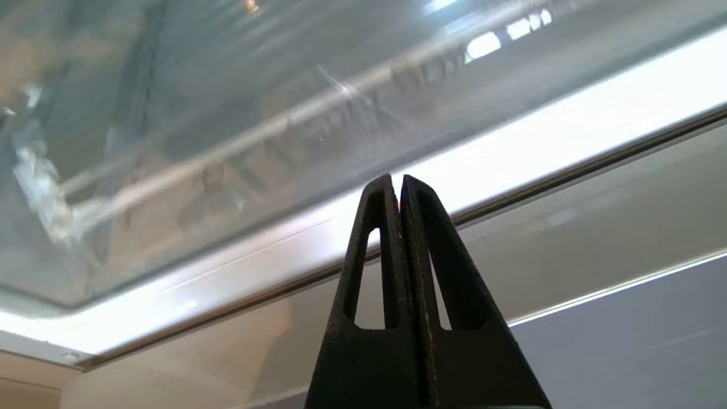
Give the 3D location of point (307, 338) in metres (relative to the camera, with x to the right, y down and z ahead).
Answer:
(-0.031, 0.073, 0.252)

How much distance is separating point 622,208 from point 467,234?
0.241 ft

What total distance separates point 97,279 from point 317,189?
0.479 ft

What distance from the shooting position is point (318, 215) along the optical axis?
234mm

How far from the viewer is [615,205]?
0.219 meters

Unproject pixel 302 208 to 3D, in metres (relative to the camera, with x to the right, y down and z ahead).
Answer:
(-0.032, 0.002, 0.235)

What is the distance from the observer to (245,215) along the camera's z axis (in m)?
0.244

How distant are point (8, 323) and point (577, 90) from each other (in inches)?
13.36

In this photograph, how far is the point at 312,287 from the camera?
0.870 ft

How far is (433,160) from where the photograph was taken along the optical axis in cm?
21.9

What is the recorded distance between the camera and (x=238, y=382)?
10.10 inches

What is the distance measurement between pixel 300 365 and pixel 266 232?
0.074 metres

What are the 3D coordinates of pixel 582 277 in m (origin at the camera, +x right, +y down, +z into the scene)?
(0.099, 0.033, 0.211)

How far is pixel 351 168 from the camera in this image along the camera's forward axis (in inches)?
8.99

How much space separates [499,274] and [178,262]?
6.75 inches

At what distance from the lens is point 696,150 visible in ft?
0.701

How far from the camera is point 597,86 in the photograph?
199 millimetres

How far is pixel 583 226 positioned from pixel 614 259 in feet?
0.067
